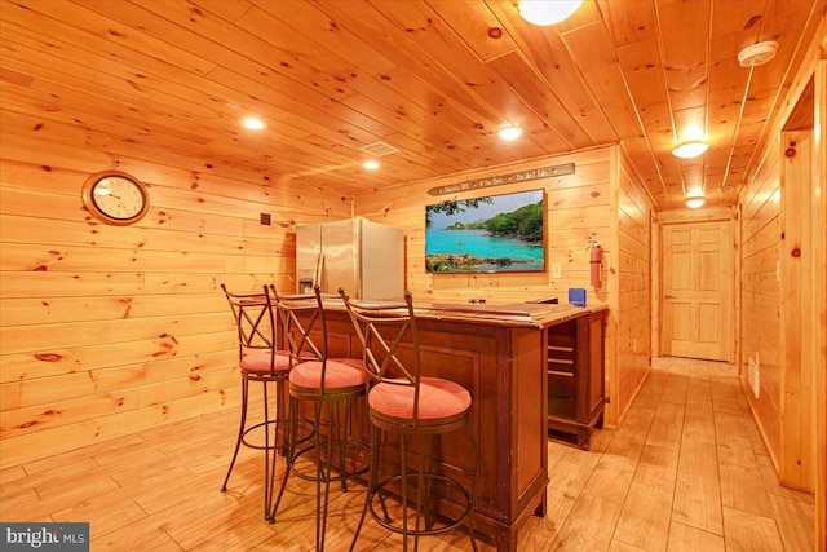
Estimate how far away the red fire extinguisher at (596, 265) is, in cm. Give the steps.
Endpoints: (597, 243), (595, 288)
Real size: about 37.6 cm
Size in pixels = sqrt((597 - 595)^2 + (288 - 243)^2) = 45 px
Focal length: about 390 px
Depth = focal length * real size / size in pixels = 390 * 37.6 / 45 = 325.9 cm
